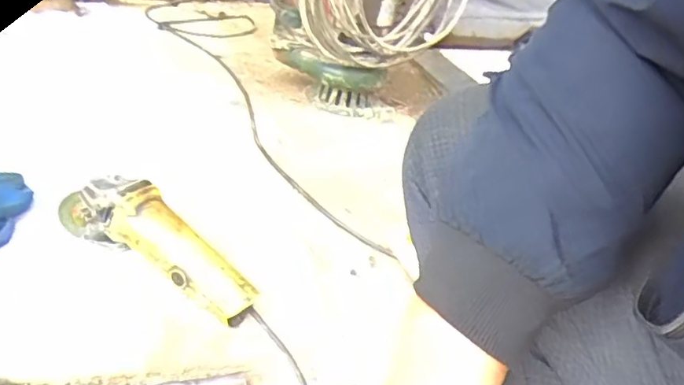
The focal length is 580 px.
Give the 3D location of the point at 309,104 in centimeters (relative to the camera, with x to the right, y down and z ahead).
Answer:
(-7.7, -20.9, 138.8)

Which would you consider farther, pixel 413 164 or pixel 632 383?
pixel 413 164

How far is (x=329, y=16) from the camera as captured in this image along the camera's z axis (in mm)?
1349

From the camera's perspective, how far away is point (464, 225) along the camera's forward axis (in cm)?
30.3

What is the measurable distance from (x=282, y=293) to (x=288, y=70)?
877 mm

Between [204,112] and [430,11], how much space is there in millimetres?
606

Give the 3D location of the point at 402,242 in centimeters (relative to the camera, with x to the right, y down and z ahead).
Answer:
(9.4, 7.7, 90.5)

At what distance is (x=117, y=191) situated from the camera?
2.352 feet

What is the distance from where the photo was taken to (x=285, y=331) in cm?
76.7

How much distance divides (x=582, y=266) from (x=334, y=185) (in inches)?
30.63

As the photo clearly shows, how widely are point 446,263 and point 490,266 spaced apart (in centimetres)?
2.4

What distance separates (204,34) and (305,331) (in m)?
1.279

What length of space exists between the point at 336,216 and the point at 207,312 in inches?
13.21

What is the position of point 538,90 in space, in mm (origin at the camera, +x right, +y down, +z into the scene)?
(104, -54, 311)

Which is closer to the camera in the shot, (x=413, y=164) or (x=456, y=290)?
(x=456, y=290)

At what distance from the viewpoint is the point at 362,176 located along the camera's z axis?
3.576ft

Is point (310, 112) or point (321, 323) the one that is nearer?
point (321, 323)

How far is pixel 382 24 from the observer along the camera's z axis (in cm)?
132.4

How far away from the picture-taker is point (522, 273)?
0.286 meters

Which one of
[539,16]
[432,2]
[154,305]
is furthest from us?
[539,16]

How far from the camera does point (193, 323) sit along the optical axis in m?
0.693

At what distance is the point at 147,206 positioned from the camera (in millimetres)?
716

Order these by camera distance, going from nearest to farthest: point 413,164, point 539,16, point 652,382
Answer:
point 652,382 → point 413,164 → point 539,16
